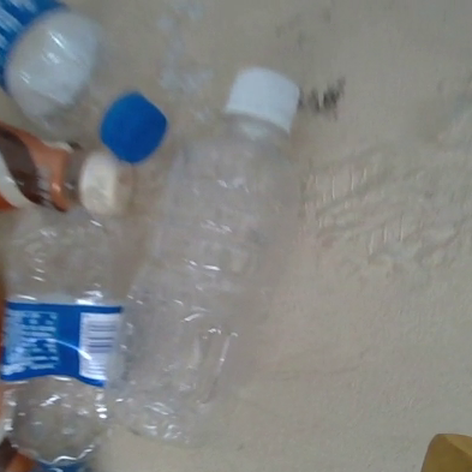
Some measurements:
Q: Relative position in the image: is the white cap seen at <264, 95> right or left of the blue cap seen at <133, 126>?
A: right
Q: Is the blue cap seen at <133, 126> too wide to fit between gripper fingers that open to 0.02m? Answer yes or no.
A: Yes.
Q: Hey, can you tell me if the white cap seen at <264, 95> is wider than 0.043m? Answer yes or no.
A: No.
